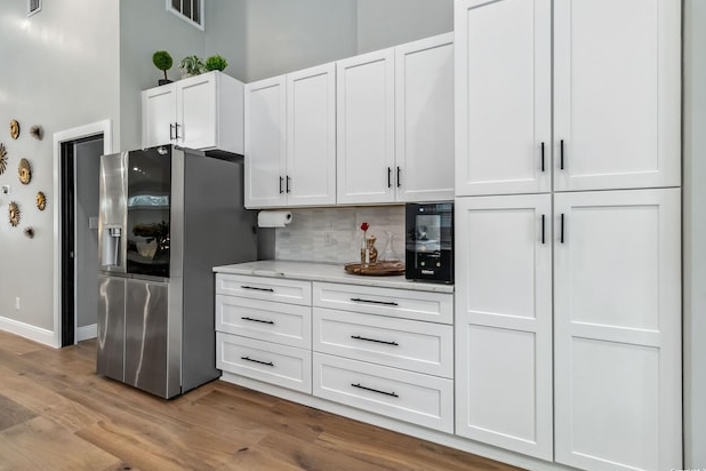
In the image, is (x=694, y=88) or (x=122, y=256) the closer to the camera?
(x=694, y=88)

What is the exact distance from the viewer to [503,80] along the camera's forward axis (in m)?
1.81

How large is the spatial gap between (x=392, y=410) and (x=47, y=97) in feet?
14.6

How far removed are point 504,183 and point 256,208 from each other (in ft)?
6.64

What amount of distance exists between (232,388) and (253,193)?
1513 millimetres

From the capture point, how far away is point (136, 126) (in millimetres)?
3260

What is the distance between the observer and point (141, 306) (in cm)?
263

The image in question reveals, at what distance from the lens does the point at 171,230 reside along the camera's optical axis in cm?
251

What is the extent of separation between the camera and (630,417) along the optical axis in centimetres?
157

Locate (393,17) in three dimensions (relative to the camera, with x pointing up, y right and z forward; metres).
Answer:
(1.66, 0.31, 2.80)

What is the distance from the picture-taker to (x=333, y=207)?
9.45 ft

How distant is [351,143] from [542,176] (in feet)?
4.27

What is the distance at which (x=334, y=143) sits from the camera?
2.65 meters

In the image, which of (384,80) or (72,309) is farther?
(72,309)

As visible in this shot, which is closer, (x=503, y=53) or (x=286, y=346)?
(x=503, y=53)

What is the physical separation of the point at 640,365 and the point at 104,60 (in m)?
4.33

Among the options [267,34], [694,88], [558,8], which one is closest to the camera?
[694,88]

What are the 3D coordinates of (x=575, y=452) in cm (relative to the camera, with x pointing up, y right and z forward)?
(-99, 102, 167)

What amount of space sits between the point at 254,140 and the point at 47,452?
2360 mm

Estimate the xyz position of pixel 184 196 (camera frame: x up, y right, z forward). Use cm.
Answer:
(27, -117, 254)

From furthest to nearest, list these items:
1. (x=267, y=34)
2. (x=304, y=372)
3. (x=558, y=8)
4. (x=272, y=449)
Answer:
1. (x=267, y=34)
2. (x=304, y=372)
3. (x=272, y=449)
4. (x=558, y=8)

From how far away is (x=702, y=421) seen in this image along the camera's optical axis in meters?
1.42

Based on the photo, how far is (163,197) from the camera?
2.54m
